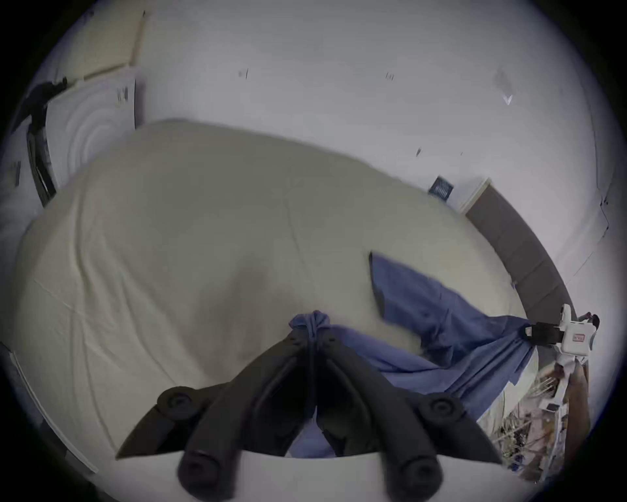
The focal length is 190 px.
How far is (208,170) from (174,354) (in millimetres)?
417

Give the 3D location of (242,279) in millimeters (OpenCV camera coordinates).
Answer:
(-101, 39, 250)

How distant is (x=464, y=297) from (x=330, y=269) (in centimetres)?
42.3

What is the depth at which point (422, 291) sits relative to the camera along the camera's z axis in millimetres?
316

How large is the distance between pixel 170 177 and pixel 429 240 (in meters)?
0.757

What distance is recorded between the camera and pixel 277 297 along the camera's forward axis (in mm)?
252

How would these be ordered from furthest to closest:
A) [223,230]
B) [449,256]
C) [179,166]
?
[449,256] > [179,166] > [223,230]

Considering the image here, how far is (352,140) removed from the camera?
0.808 m

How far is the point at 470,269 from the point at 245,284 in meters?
0.730

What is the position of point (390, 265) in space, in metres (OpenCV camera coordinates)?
(0.154, 0.029, 0.355)

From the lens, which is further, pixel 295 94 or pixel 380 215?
pixel 295 94

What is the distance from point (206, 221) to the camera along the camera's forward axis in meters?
0.290

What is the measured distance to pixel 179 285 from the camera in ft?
0.681

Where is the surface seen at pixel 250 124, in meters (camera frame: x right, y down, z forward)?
(-0.309, -0.624, 0.733)

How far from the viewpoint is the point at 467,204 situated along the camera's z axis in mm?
995

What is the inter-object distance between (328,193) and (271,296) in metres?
0.340

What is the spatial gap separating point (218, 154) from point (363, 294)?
1.791 feet

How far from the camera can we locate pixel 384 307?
29.2 centimetres

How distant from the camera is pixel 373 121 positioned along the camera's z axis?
0.730 m

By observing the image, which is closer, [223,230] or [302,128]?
[223,230]

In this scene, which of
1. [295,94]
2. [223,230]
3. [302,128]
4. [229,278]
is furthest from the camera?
[302,128]

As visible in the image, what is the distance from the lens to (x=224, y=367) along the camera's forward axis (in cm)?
17.1
